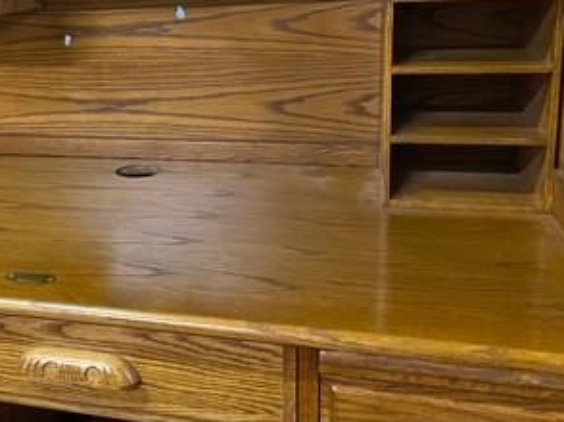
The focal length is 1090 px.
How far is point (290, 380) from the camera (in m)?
1.564
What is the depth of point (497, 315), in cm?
152.8
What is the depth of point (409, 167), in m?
2.013
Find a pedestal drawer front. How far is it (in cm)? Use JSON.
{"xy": [100, 369], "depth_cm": 162.1}
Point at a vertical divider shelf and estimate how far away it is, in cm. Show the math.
Pixel: (472, 102)
Edge pixels: (457, 208), (486, 0)
Apparent span = √((486 − 457)² + (208 − 0)²) = 210 px
Real span ≈ 37.5 cm
Distance from the camera = focal length × real span ÷ apparent span = 1090 × 37.5 ÷ 210 = 194.6 cm
